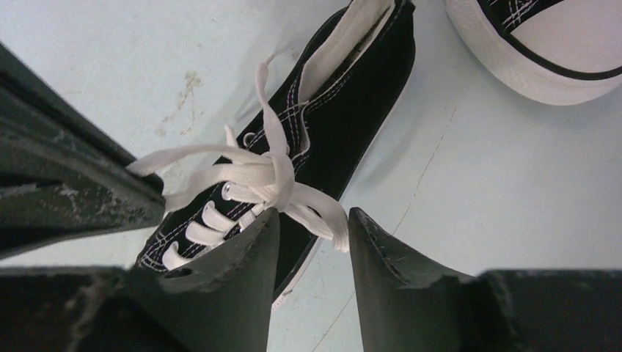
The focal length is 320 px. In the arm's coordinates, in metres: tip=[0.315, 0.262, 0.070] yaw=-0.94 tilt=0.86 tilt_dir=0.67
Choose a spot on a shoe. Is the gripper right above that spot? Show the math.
Shoe: pixel (545, 43)
Spot straight below the gripper: (312, 213)
Gap right in the image ≈ 0.125 m
Gap up in the image ≈ 0.088 m
Image right, in the arm's axes = (cos(yaw), sin(yaw)) = (cos(-0.94), sin(-0.94)) = (0.590, -0.808)
Image up, in the arm's axes = (-sin(yaw), cos(yaw)) = (0.808, 0.590)
Move = gap right * image right + gap up * image up = 0.125 * (0.590, -0.808) + 0.088 * (0.808, 0.590) = (0.145, -0.049) m
Target = tip + move = (0.315, 0.262) + (0.145, -0.049) = (0.460, 0.213) m
Distance to move = sqrt(0.145^2 + (-0.049)^2) = 0.153 m
Lined up (within 0.02 m)? 0.153 >= 0.02, so no
